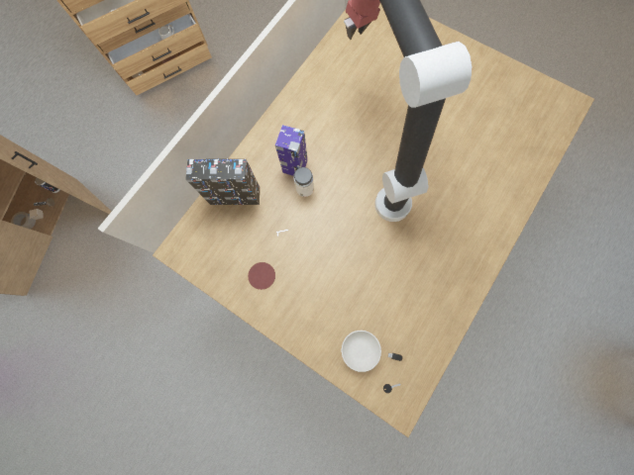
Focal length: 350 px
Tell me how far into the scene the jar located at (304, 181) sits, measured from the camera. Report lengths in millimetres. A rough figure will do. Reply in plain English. From the lens, the jar located at (304, 181) is about 1049 mm away.
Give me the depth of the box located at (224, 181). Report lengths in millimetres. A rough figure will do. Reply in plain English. In camera coordinates, the box located at (224, 181) has a depth of 965 mm.
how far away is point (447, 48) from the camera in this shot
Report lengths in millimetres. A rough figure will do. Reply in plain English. From where the picture was taken, point (447, 48) is about 600 mm away.
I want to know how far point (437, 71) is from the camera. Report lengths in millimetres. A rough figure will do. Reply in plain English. The distance from the camera to point (437, 71) comes out to 592 mm.
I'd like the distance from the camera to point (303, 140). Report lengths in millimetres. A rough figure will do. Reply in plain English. From the viewpoint of this photo, point (303, 140) is 1028 mm away.
